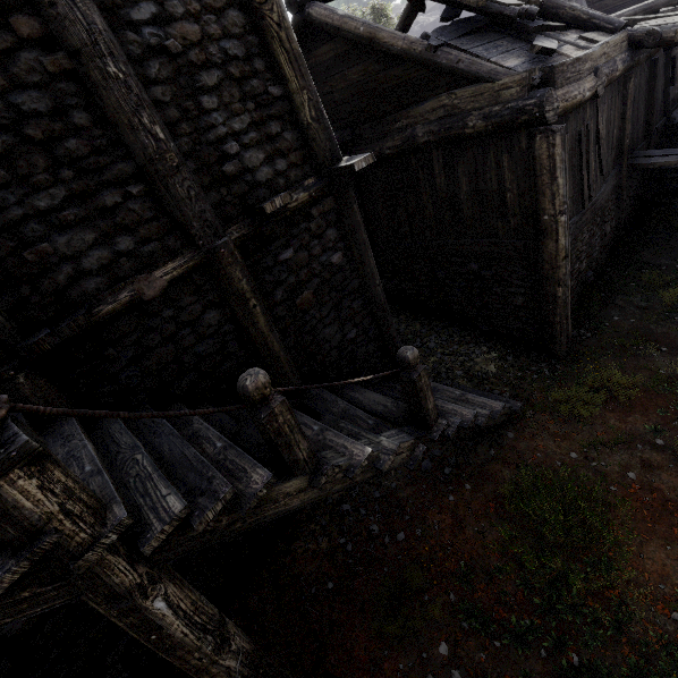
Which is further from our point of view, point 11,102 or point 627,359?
point 627,359

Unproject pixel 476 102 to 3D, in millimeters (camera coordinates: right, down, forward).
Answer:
(2551, -4377, 6692)

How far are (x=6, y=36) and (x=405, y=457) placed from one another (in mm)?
5847

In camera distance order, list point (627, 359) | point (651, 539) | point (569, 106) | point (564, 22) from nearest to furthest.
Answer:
point (651, 539), point (569, 106), point (627, 359), point (564, 22)

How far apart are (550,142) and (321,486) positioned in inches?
262

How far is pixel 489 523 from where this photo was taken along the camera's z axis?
5807 mm

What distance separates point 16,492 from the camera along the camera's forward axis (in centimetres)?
196

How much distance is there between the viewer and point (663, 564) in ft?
15.6

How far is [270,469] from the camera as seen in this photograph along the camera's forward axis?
3.53 m

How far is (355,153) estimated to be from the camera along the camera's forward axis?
908 cm

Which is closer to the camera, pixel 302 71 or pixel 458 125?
pixel 302 71

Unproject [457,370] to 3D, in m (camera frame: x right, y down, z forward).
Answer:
(2.73, 0.72, 8.36)

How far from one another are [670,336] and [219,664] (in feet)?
31.9

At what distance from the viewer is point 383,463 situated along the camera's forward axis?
412cm

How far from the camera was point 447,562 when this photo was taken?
551 cm

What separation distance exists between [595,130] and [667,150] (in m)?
3.54

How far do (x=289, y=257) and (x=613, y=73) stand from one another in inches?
329

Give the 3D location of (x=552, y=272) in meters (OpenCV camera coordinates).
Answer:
(4.21, -1.31, 7.13)

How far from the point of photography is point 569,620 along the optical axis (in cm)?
460

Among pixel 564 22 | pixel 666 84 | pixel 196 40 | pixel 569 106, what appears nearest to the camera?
pixel 196 40

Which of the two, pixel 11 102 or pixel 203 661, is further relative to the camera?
pixel 11 102

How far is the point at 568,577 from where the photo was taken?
479 cm

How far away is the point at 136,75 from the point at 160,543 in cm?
455
